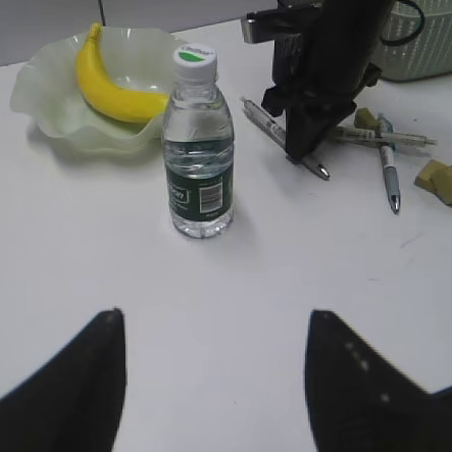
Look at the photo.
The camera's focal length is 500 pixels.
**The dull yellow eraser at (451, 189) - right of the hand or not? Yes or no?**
yes

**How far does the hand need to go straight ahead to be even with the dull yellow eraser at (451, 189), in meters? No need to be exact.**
0.34 meters

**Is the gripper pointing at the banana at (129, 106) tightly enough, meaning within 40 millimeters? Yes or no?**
no

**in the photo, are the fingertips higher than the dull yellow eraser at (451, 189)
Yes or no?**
no

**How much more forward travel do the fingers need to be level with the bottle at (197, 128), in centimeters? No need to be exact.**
27 centimeters

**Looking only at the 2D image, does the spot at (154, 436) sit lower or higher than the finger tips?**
lower

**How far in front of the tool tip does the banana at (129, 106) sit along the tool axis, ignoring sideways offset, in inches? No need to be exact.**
17 inches

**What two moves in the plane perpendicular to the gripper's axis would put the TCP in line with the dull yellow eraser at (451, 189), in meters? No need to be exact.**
right by 0.22 meters; down by 0.07 meters

